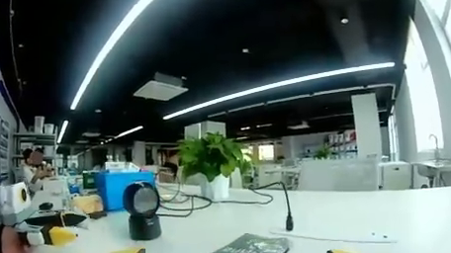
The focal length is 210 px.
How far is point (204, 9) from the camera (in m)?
2.068
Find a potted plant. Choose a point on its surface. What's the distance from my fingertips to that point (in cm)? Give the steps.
Where the fingertips would meet: pixel (262, 238), depth ≈ 12.8 cm
Potted plant: pixel (211, 156), depth ≈ 89.9 cm
Forward = object depth − fingertip depth = 89.9 − 12.8 = 77.1 cm
Right of the fingertips ≈ -15.6 cm
Down from the fingertips ≈ -4.0 cm
Distance = √(forward² + right² + down²) = √(77.1² + (-15.6)² + (-4.0)²) = 78.8 cm
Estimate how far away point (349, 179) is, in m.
0.983
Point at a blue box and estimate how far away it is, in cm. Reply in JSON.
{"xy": [112, 185], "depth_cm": 64.1}
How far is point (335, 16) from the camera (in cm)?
210.6
